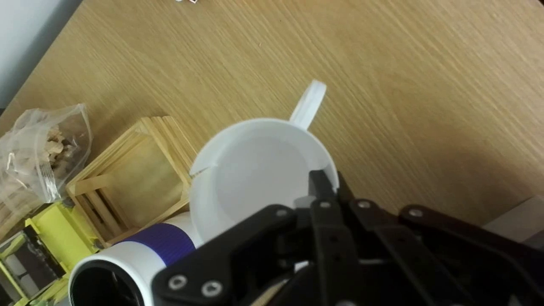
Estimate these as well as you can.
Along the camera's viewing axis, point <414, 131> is 34 centimeters out.
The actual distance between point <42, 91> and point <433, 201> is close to 56 centimeters.
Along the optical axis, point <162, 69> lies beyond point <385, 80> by 7 centimeters.
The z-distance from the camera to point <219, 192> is 19 centimeters.
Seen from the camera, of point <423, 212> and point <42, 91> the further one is point <42, 91>.
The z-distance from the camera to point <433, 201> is 35 centimeters.
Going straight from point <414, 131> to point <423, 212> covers 25 centimeters.
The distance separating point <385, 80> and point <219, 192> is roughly 24 centimeters.
